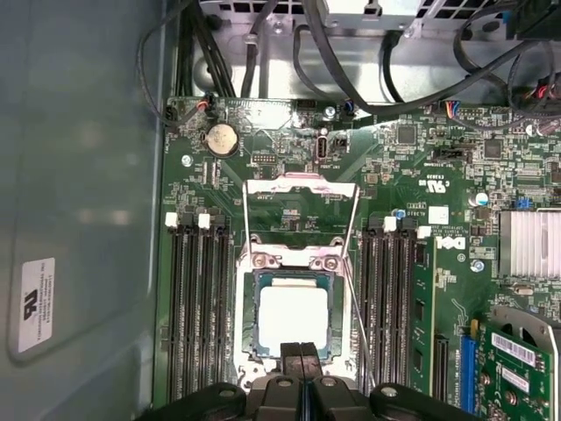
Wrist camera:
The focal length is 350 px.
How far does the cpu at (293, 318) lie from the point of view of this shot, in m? 0.220
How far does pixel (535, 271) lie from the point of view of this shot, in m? 0.218
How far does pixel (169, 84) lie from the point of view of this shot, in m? 0.241
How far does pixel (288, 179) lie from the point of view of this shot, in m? 0.179
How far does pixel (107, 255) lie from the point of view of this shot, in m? 0.170
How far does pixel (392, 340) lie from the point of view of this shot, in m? 0.224
